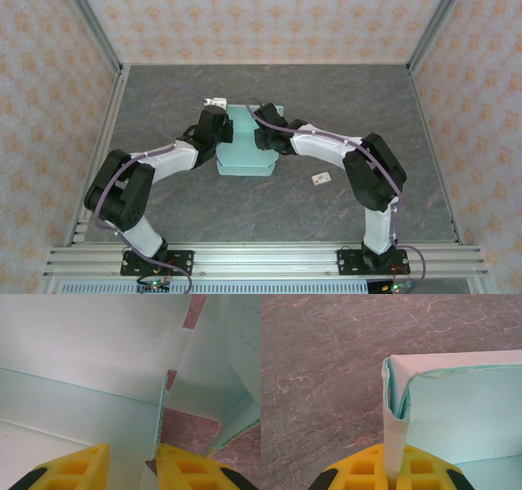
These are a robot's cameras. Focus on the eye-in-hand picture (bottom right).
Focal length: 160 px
[INFO] the pale mint paper box @ 465,412 depth (from camera): 10 cm
[INFO] distance from camera to the surface at 309,423: 19 cm
[INFO] z offset the surface at 310,308 from the surface at 367,360: 5 cm
[INFO] the surface at 367,468 distance to camera: 7 cm
[INFO] the surface at 420,453 camera depth: 8 cm
[INFO] the surface at 366,309 z-depth: 29 cm
[INFO] Euclidean the surface at 310,308–the surface at 322,439: 24 cm
[INFO] the surface at 322,439 distance from lens: 18 cm
